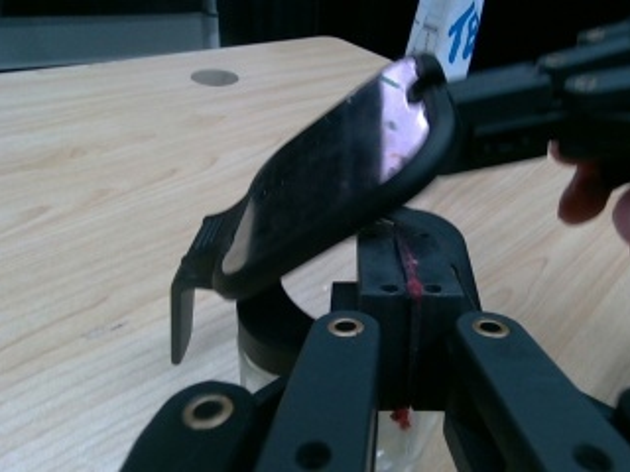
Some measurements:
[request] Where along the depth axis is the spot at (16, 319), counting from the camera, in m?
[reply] ~0.213 meters
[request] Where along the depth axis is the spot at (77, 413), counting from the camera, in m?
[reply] ~0.180 meters
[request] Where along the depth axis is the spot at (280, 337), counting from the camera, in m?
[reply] ~0.099 meters
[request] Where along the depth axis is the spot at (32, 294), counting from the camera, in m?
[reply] ~0.226 meters
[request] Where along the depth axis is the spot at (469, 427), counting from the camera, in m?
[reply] ~0.069 meters
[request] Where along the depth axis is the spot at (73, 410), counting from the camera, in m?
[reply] ~0.181 meters
